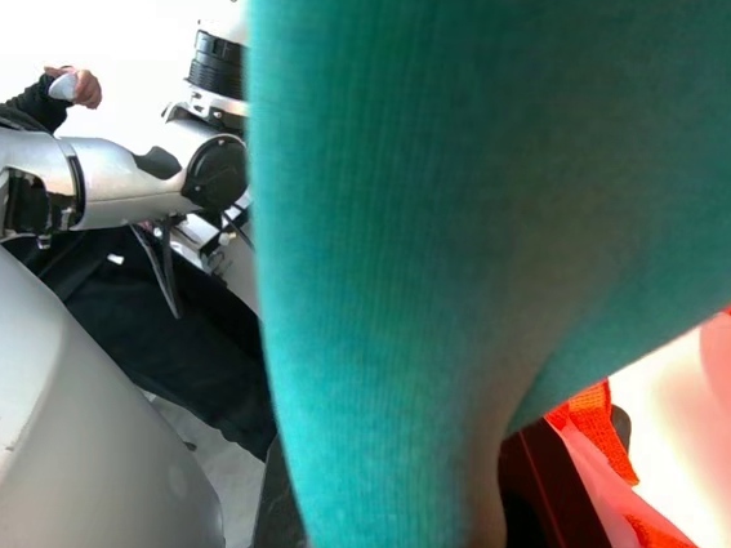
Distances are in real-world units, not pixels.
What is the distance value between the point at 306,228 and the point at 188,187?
1.133 feet

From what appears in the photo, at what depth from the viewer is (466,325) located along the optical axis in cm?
5.3

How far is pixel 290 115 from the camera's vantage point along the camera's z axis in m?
0.046

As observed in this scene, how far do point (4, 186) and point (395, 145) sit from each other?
322mm

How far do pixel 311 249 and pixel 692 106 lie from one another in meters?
0.043

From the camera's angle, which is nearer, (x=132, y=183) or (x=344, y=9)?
(x=344, y=9)

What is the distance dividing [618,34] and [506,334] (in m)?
0.032

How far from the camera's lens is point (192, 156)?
365 mm

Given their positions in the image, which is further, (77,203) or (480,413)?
(77,203)

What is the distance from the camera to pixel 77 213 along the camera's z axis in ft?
1.068

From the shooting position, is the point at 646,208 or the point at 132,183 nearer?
the point at 646,208

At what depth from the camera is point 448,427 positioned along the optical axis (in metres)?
0.054

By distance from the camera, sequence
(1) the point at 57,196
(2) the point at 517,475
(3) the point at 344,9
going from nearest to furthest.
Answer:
(3) the point at 344,9 < (2) the point at 517,475 < (1) the point at 57,196

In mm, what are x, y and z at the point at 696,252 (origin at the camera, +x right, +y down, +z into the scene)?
(40, -3, 61)

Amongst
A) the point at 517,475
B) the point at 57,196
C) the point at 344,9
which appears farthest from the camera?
the point at 57,196

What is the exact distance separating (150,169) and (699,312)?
35.5 cm

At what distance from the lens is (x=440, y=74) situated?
0.047 meters

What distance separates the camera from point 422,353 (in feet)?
0.170

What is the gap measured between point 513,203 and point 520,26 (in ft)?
0.053

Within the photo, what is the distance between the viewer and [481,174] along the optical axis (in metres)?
0.051

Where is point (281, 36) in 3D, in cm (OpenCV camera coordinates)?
(-0.7, -2.0, 4.4)

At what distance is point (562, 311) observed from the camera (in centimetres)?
5.8

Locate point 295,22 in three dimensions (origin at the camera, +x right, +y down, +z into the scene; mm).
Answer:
(-6, -21, 43)
